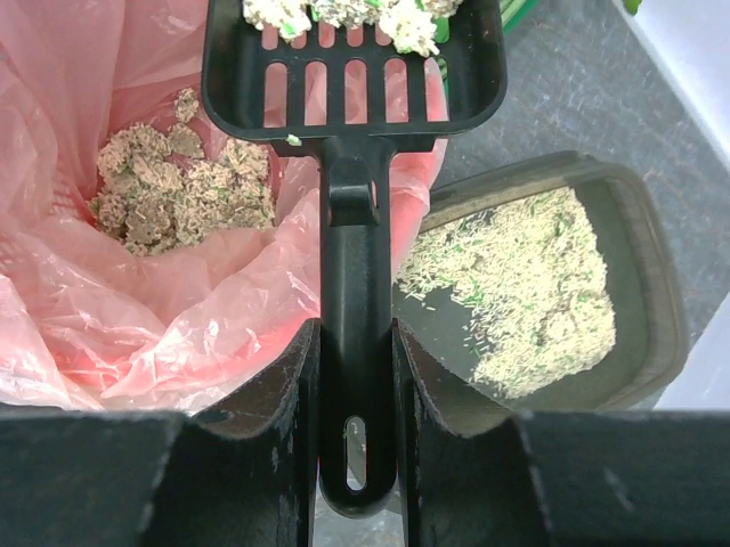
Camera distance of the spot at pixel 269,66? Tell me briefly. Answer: Approximately 17.0 centimetres.
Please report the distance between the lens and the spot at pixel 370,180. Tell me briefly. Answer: It's about 12.5 centimetres away.
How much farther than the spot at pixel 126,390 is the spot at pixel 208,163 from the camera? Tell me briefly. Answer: I'd say 20.9 centimetres.
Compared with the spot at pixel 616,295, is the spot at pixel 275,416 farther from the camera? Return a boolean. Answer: False
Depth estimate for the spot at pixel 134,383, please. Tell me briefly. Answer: 16.8 centimetres from the camera.
